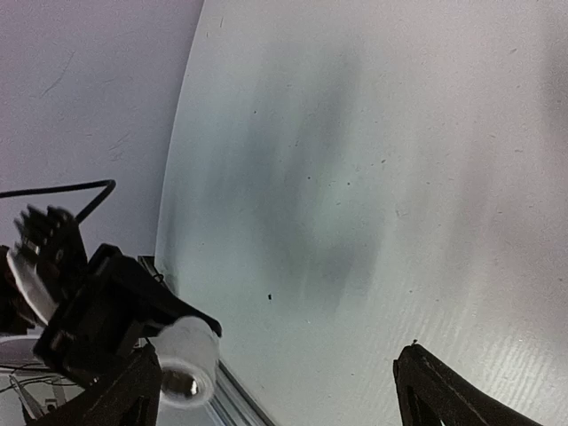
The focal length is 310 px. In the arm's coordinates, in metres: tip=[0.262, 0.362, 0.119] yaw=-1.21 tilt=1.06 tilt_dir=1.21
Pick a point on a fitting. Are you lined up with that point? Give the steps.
Fitting: pixel (186, 359)
Spot straight below the gripper: (437, 312)
Gap right in the picture ≈ -0.072 m
Gap up in the picture ≈ -0.017 m
Picture right, in the arm's axes = (cos(yaw), sin(yaw)) = (cos(-1.21), sin(-1.21)) = (0.353, -0.936)
Picture up, in the arm's axes = (-sin(yaw), cos(yaw)) = (0.936, 0.353)
Move = gap right × picture right + gap up × picture up = -0.072 × (0.353, -0.936) + (-0.017) × (0.936, 0.353) = (-0.041, 0.061) m
Goal = tip + move = (0.262, 0.362) + (-0.041, 0.061) = (0.221, 0.423) m
Length of the move = √((-0.041)² + 0.061²) = 0.073 m
Lined up (within 0.02 m)? 0.073 ≥ 0.02, so no
